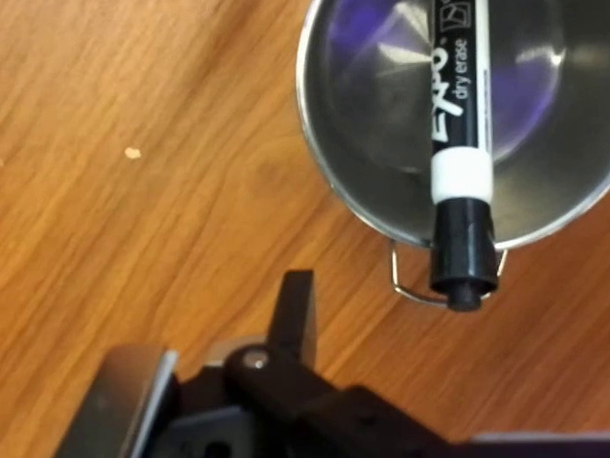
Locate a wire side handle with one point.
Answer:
(415,298)

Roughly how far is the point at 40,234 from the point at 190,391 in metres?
0.17

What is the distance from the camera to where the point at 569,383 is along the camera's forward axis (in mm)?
267

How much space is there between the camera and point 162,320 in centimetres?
27.1

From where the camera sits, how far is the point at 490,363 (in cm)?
26.6

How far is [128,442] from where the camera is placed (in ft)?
0.32

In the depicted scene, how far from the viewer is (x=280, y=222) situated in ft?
0.83

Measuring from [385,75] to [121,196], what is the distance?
0.361 feet

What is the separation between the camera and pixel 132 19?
234 millimetres

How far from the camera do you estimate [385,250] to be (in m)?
0.25

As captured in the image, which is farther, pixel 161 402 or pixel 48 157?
pixel 48 157

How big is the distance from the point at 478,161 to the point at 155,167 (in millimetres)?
121

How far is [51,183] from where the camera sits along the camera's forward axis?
0.26 m

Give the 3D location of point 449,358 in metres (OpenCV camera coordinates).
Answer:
(0.061, 0.054, 0.267)

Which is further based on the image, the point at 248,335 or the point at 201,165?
the point at 248,335

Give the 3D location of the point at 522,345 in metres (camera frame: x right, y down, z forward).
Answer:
(0.091, 0.049, 0.263)

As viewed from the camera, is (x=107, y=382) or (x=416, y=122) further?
(x=416, y=122)

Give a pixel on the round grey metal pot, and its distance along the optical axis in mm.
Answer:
(591, 31), 208 mm

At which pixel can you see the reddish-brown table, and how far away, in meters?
[168,207], 0.255 meters

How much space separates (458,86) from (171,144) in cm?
10.8
